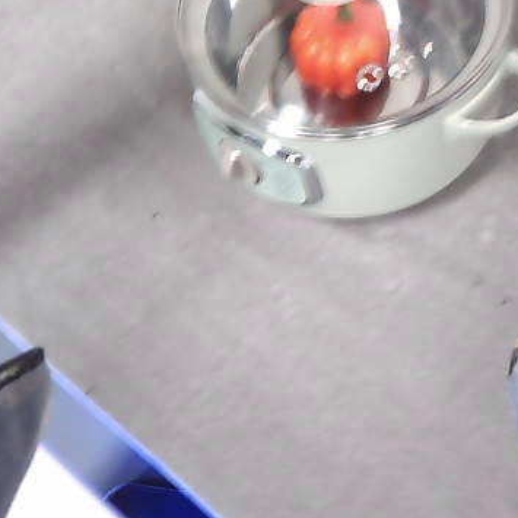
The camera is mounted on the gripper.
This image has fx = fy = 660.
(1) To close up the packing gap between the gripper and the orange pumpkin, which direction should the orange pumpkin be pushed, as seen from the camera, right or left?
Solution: left
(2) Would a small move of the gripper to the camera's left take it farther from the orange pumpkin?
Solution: yes
